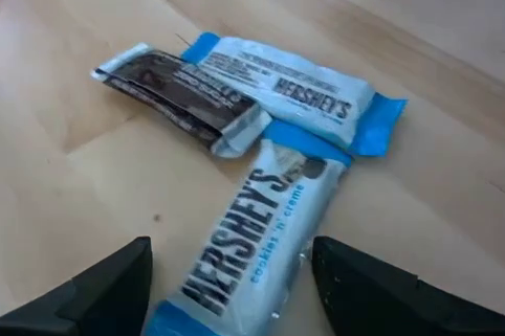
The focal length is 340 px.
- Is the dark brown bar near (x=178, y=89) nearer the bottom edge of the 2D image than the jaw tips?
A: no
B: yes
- A
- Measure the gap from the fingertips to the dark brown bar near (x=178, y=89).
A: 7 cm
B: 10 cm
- A
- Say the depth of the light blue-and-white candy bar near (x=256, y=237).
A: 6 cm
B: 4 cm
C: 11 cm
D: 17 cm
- C
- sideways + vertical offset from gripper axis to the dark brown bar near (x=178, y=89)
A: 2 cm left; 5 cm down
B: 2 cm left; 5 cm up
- B
